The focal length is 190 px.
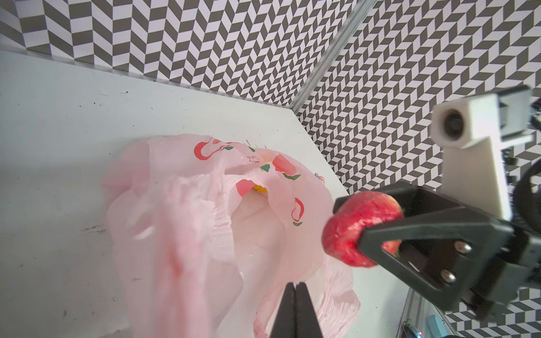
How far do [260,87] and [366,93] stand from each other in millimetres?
342

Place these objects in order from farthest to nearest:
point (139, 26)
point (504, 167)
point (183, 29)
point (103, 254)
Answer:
1. point (183, 29)
2. point (139, 26)
3. point (103, 254)
4. point (504, 167)

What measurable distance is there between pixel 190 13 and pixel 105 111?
23.3 cm

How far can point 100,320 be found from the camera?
18.6cm

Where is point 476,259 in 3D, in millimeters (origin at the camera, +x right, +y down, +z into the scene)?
(116, 44, 117)

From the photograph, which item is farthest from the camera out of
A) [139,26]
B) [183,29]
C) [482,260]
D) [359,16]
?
[359,16]

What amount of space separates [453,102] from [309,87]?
642mm

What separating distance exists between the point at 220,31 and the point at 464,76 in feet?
1.943

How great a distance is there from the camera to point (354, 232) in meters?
0.122

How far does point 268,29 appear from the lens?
0.472m

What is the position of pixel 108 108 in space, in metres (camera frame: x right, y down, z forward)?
(-0.290, -0.113, 0.302)

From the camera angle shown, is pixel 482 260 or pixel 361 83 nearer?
pixel 482 260

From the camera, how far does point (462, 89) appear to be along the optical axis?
0.478 metres

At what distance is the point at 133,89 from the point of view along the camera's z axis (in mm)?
346

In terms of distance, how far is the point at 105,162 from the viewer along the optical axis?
26.1 cm

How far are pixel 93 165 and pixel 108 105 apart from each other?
4.43 inches

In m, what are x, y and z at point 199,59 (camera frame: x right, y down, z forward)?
(-0.209, -0.268, 0.436)

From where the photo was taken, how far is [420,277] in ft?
0.413

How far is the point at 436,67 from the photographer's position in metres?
0.501

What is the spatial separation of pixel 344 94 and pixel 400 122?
20.0 centimetres

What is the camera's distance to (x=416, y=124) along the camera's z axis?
1.803 feet

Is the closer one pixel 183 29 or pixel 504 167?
pixel 504 167

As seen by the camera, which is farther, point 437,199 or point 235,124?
point 235,124
